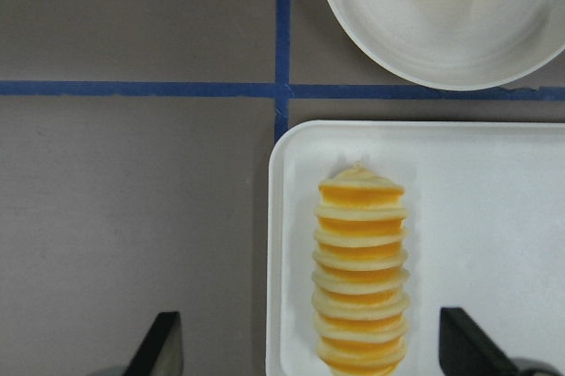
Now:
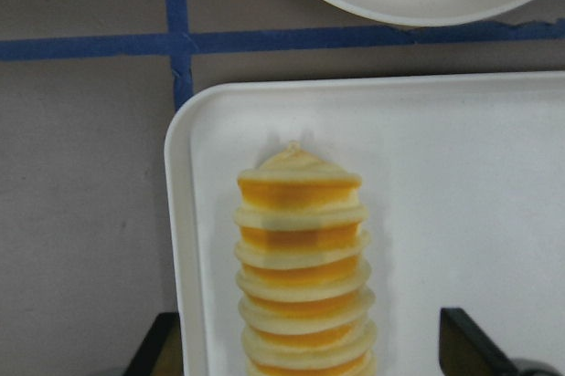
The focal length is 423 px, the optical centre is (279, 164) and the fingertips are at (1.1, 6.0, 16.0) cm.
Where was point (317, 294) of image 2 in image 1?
[373, 266]
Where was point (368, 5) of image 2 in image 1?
[414, 73]
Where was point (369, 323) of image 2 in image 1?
[405, 293]
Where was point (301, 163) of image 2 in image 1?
[365, 176]
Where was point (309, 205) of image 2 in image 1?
[372, 204]
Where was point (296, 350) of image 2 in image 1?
[356, 307]
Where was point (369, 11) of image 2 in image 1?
[415, 77]
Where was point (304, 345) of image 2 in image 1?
[362, 302]
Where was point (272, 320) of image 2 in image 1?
[340, 284]
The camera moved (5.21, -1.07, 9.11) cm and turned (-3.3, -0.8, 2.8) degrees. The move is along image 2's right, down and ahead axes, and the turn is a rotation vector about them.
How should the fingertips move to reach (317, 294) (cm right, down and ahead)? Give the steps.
In image 1: (373, 266)
Lens distortion: small
Corrected for the turn = (373, 266) rotated by (3.3, 0.8, -2.8) degrees = (382, 236)
Disparity in x = 382 - 317 = 65 px
Pixels from centre = 382 - 279 = 103 px
Depth = (focal length × move right - pixels from centre × move ahead) / disparity = (423 × 5.21 - 103 × 9.11) / 65 = (2203.83 - 938.33) / 65 = 1265.5 / 65 = 19.5 cm
Right of the camera = (x - centre x) × depth / focal length = (317 - 279) × 19.5 / 423 = 1.8 cm
Down from the camera = (y - centre y) × depth / focal length = (294 - 164) × 19.5 / 423 = 6.0 cm
From the fingertips = (right, down, depth) - fingertips = (1.8, 6.0, 19.5) - (1.1, 6.0, 16.0) = (0.7, 0.0, 3.5) cm
If I closed now, would that point be between the fingertips? no
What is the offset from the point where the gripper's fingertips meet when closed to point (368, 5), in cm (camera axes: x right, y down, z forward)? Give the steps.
In image 1: (414, 73)
Lens distortion: small
Corrected for the turn = (414, 73) rotated by (3.3, 0.8, -2.8) degrees = (417, 40)
Disparity in x = 417 - 368 = 49 px
Pixels from centre = 417 - 279 = 138 px
Depth = (focal length × move right - pixels from centre × move ahead) / disparity = (423 × 5.21 - 138 × 9.11) / 49 = (2203.83 - 1257.18) / 49 = 946.65 / 49 = 19.3 cm
Right of the camera = (x - centre x) × depth / focal length = (368 - 279) × 19.3 / 423 = 4.1 cm
Down from the camera = (y - centre y) × depth / focal length = (5 - 164) × 19.3 / 423 = -7.3 cm
From the fingertips = (right, down, depth) - fingertips = (4.1, -7.3, 19.3) - (1.1, 6.0, 16.0) = (3.0, -13.3, 3.3) cm
If I closed now, would that point be between the fingertips? no
